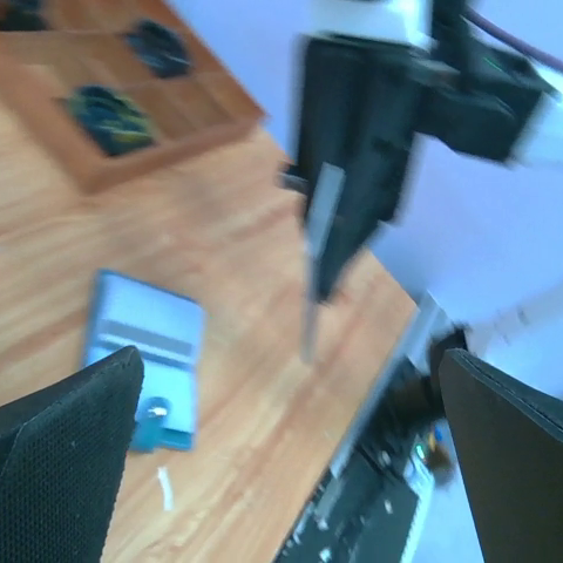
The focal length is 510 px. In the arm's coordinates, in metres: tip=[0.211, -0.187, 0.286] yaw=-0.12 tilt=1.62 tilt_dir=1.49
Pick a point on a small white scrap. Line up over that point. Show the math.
Small white scrap: pixel (162, 469)
Going straight down, the gripper lands at: (16, 557)
Offset right in the picture ≈ 0.085 m
Offset up in the picture ≈ 0.082 m
Picture right, in the arm's axes = (cos(yaw), sin(yaw)) = (cos(-0.12), sin(-0.12)) = (0.993, -0.120)
Picture up, in the arm's axes = (-sin(yaw), cos(yaw)) = (0.120, 0.993)
Move = offset right × picture right + offset up × picture up = 0.085 × (0.993, -0.120) + 0.082 × (0.120, 0.993) = (0.094, 0.071) m
Goal = tip + move = (0.211, -0.187) + (0.094, 0.071) = (0.305, -0.116) m
Distance to move = √(0.094² + 0.071²) = 0.118 m
Lined up to begin with (within 0.02 m)? 0.118 ≥ 0.02, so no
